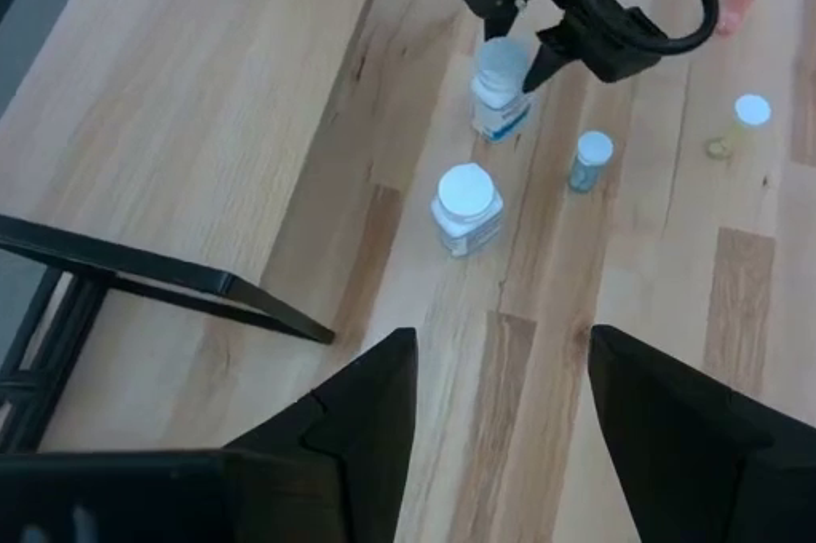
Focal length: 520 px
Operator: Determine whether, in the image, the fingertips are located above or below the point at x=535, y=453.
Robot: In the image, the fingertips are above the point at x=535, y=453.
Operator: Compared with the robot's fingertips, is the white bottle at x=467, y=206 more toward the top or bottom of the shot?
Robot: The white bottle at x=467, y=206 is closer to the top edge than the robot's fingertips.
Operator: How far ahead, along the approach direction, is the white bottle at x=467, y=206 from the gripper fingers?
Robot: 0.254 m ahead.
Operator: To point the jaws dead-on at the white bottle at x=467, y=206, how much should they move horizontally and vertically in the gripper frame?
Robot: Go 0.003 m to the left and 0.032 m down.
